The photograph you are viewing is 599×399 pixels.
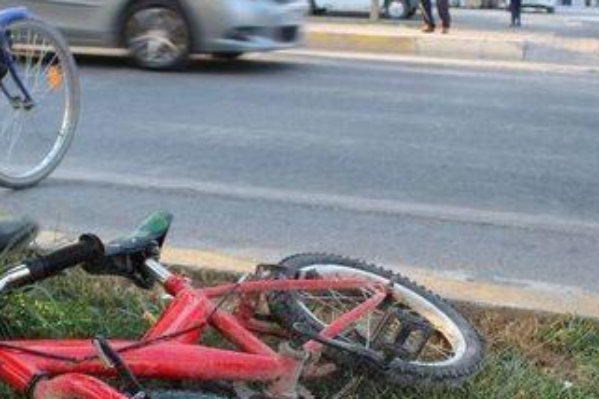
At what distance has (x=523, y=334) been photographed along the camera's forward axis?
3.17 m

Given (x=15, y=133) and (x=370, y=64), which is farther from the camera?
(x=370, y=64)

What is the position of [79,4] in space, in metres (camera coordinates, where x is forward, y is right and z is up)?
(9.86, -1.99, 1.76)

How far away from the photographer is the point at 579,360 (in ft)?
9.98

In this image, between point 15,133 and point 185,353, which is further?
point 15,133

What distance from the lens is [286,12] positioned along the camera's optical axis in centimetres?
1025

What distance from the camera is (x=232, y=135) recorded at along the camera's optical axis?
6.75 meters

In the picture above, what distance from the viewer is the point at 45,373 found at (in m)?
2.21

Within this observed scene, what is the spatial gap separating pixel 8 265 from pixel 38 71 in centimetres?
178

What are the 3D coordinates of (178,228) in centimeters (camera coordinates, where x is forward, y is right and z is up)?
(453, -51, -12)

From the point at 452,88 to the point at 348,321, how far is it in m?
6.91

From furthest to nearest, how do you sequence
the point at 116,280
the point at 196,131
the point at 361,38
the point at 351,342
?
the point at 361,38 → the point at 196,131 → the point at 116,280 → the point at 351,342

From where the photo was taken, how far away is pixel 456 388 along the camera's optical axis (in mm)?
2821

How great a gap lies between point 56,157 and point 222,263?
184cm

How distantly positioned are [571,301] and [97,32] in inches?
287

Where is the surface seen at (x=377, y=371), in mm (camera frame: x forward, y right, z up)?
(2728, 196, -433)

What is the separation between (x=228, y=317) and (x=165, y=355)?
32cm

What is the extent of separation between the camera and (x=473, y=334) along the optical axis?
301 centimetres

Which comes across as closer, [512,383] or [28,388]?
[28,388]

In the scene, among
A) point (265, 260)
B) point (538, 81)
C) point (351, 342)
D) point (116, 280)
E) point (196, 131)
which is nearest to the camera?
point (351, 342)

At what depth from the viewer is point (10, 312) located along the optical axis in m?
2.73

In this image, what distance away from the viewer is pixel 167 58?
32.1 feet

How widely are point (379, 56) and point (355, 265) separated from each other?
32.5 ft
